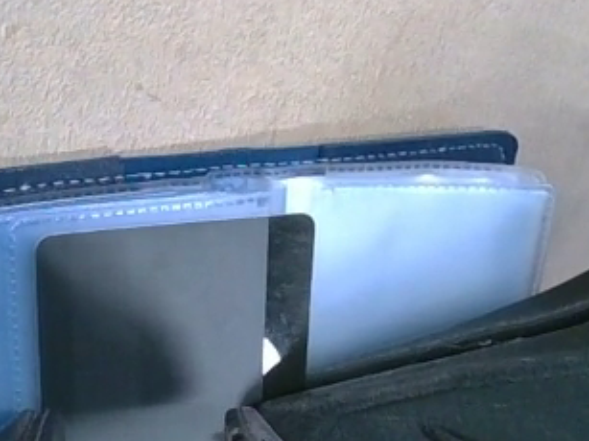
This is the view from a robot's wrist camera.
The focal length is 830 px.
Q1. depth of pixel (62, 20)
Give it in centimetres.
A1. 13.6

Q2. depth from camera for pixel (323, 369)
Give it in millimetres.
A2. 167

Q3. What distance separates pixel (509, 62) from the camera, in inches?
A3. 8.3

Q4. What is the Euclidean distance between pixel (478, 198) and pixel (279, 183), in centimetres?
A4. 4.7

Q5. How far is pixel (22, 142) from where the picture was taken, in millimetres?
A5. 137

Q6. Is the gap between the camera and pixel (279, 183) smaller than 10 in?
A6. Yep

